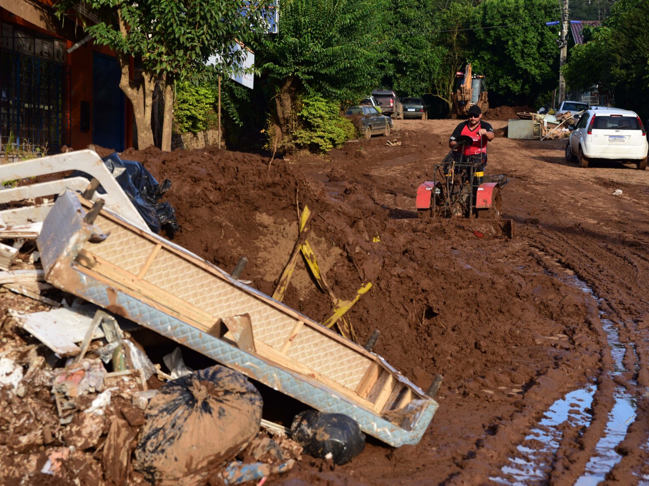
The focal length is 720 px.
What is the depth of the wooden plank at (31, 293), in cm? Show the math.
Edge pixels: (3, 284), (61, 306)
Actual size ≈ 38.3 cm
Apparent size = √((61 - 3)² + (306 - 284)²) = 62 px
Depth = focal length · actual size / apparent size = 720 · 38.3 / 62 = 444.8 cm
